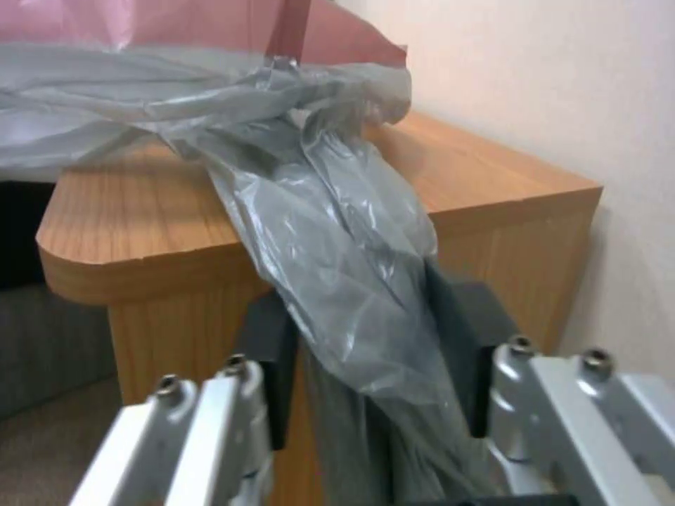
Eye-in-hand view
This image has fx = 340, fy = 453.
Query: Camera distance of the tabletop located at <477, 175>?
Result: about 244 mm
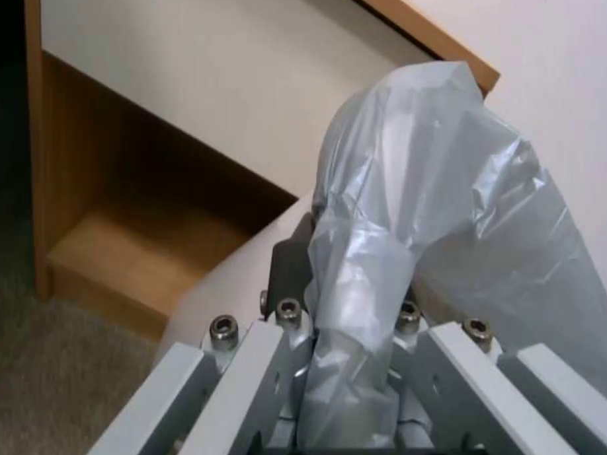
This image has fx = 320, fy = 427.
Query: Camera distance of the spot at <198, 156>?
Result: about 625 mm
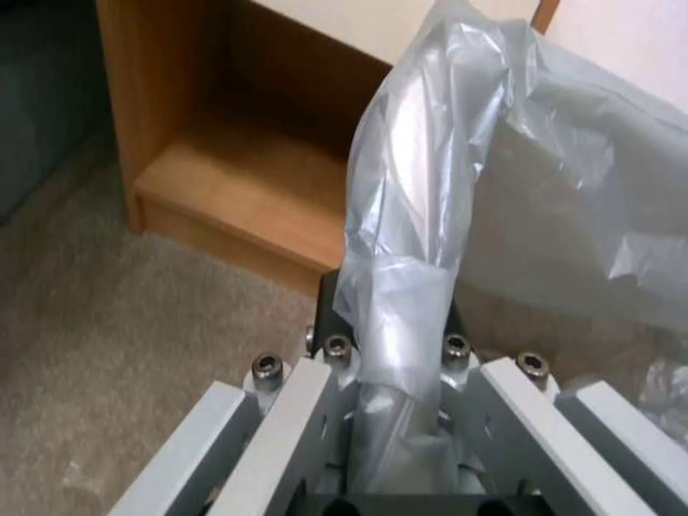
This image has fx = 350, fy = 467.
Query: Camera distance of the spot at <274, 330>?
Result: about 475 mm
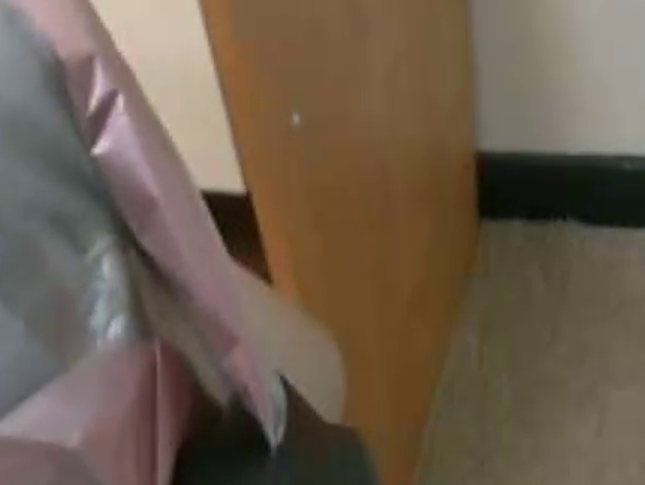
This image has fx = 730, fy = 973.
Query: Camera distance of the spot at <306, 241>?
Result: about 379 mm
